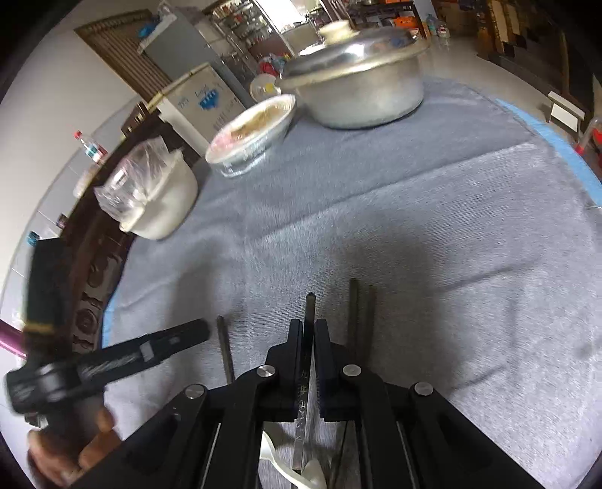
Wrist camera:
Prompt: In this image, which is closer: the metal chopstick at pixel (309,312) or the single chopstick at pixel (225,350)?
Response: the metal chopstick

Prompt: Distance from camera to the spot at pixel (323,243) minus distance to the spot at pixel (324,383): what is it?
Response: 12.7 cm

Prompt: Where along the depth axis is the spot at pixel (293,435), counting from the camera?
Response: 13.6 cm

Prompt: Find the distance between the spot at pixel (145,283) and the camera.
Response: 33.7 cm

